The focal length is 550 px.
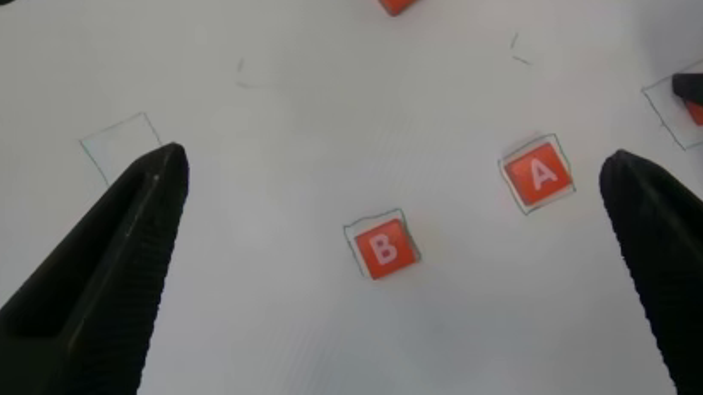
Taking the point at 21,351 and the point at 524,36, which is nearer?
the point at 21,351

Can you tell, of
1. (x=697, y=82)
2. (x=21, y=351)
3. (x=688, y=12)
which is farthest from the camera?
(x=688, y=12)

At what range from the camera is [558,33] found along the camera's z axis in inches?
14.42

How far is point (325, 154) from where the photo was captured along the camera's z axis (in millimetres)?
366

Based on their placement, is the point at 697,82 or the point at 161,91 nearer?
the point at 697,82

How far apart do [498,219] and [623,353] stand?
4.41 inches

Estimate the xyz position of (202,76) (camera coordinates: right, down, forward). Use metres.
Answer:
(-0.102, -0.083, 0.375)

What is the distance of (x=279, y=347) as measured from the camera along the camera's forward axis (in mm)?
356

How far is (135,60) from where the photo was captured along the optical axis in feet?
1.240

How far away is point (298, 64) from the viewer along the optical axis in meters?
0.372

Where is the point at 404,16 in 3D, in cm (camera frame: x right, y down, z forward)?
(3.6, -12.3, 37.2)

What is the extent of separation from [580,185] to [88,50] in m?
0.346

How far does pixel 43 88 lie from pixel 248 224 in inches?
6.89

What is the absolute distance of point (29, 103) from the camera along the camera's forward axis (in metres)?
0.379

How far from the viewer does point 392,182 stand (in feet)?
1.190

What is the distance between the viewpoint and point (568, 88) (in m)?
0.363

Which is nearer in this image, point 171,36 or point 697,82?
point 697,82

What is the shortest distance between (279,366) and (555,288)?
182mm

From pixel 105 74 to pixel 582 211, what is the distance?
33.3 centimetres

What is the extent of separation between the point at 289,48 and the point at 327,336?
19.2 cm

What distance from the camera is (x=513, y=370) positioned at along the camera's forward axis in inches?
13.68

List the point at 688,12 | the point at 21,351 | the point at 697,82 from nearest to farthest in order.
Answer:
the point at 21,351
the point at 697,82
the point at 688,12

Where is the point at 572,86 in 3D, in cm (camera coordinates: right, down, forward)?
(14.5, -7.3, 36.3)
